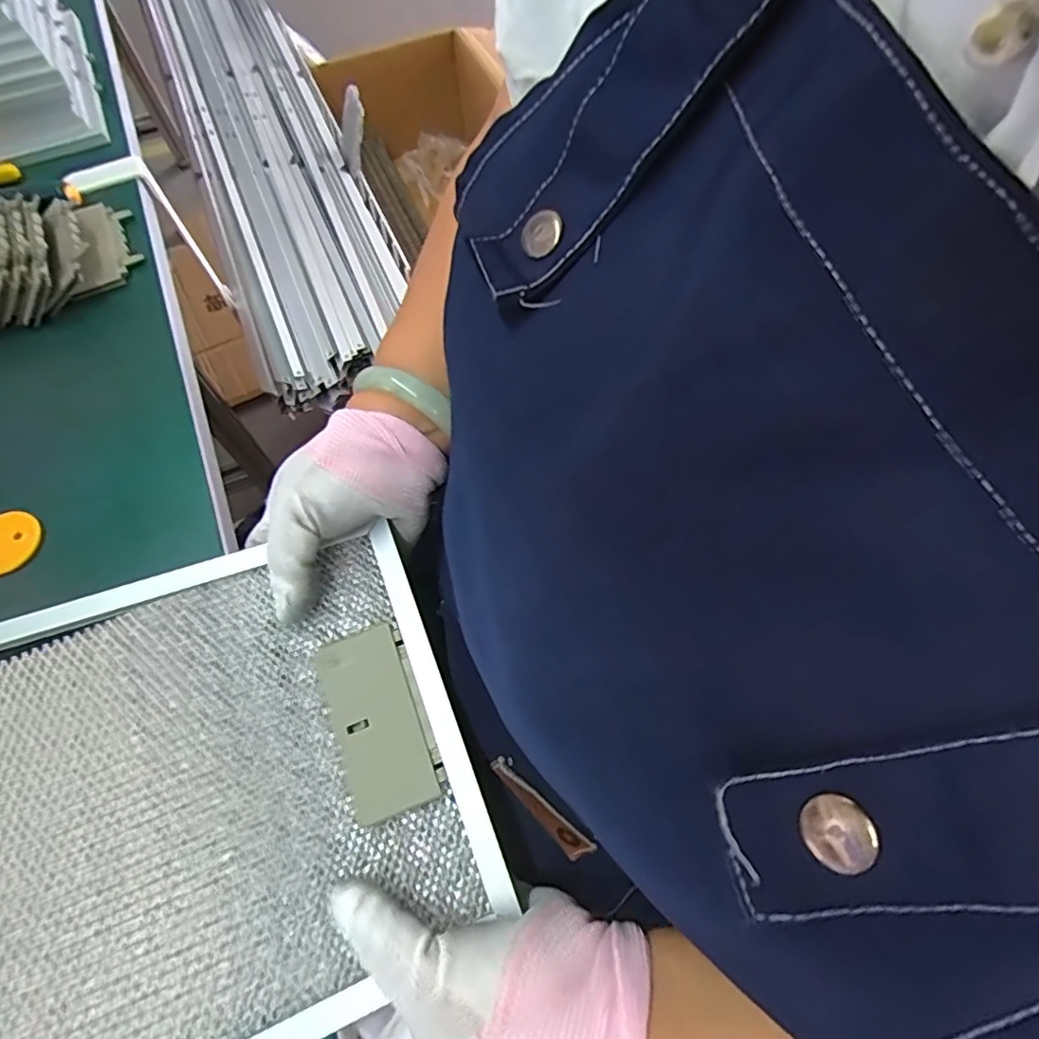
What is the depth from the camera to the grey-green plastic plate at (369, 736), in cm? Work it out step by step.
Edges: (352, 634), (401, 814)
True span parallel to the image plane ≈ 8.9 cm
Span in pixels = √((401 - 352)² + (814 - 634)²) = 187 px
Focal length ≈ 590 px
Distance = focal length × true span / span in pixels = 590 × 8.9 / 187 = 28.1 cm
